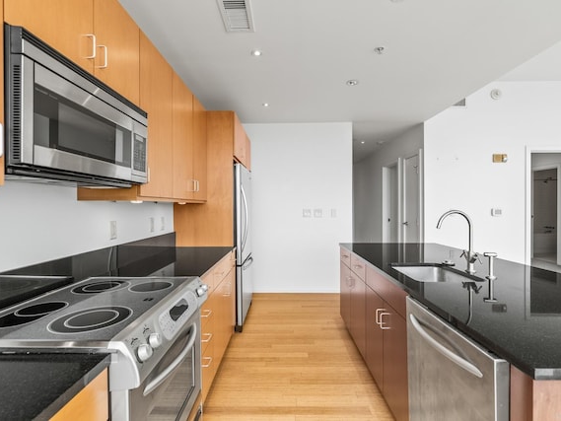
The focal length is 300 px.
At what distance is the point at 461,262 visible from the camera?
1989 mm

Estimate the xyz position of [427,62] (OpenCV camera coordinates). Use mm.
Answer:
(1242, -1251, 2569)

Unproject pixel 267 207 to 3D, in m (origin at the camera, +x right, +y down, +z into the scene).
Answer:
(-0.19, -0.04, 4.35)

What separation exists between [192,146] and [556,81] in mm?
5055

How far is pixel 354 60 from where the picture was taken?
2.51 m

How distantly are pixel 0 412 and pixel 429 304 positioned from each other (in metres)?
1.28

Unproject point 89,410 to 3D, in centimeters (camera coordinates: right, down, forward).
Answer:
(-48, 50, 75)

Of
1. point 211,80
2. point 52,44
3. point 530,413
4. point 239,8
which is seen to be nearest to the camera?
point 530,413

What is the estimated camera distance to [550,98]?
427 centimetres

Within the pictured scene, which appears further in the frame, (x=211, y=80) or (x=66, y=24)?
(x=211, y=80)

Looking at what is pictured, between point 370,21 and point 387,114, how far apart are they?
221cm

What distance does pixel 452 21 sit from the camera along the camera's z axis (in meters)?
2.00

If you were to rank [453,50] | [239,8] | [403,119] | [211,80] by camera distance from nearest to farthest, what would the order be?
[239,8], [453,50], [211,80], [403,119]

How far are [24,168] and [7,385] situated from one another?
1.96 ft

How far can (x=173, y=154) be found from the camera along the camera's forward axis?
2.12 metres

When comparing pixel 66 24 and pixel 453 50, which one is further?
pixel 453 50

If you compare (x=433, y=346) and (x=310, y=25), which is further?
(x=310, y=25)

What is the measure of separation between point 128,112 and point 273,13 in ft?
3.66

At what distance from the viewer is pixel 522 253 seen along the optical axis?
4.32 m

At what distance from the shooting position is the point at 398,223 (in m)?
5.32

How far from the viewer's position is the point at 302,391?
6.86 ft

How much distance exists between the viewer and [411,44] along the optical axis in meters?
2.27

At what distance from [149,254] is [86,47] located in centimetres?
165
